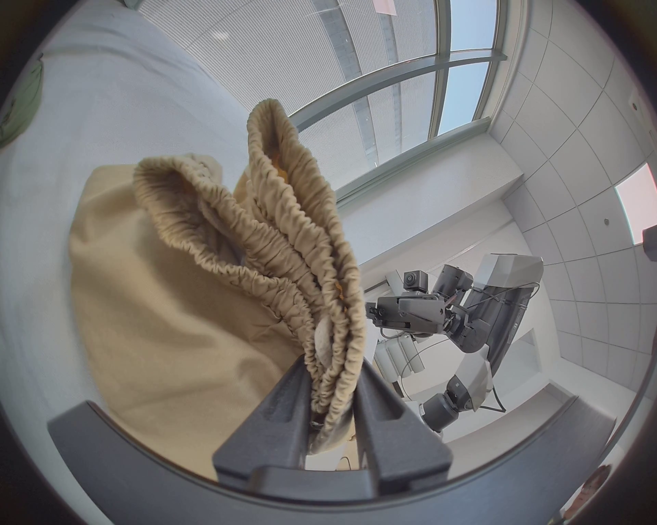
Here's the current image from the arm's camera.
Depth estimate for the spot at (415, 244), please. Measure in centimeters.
Its depth is about 228.3 cm.
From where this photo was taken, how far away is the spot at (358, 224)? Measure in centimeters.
About 202.4 cm from the camera.
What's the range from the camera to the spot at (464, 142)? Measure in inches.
The depth is 63.7 in.
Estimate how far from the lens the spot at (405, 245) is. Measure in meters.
Roughly 2.072 m.
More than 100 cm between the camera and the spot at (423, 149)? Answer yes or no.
yes
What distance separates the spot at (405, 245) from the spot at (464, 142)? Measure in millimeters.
approx 1583 mm
